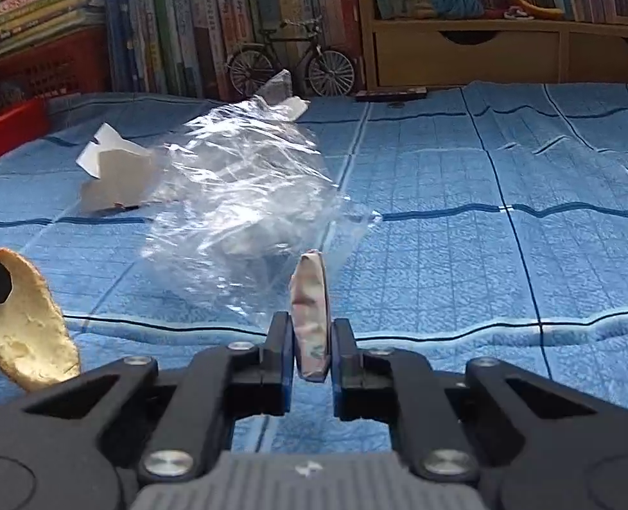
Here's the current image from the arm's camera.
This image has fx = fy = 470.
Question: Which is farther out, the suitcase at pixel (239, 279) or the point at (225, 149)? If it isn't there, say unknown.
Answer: unknown

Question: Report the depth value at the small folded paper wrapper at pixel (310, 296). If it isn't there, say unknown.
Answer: 12.7 cm

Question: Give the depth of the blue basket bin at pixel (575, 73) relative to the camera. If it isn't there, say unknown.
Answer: unknown

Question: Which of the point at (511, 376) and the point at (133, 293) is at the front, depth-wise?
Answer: the point at (511, 376)

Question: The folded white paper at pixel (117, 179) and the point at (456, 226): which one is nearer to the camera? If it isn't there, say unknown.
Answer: the point at (456, 226)

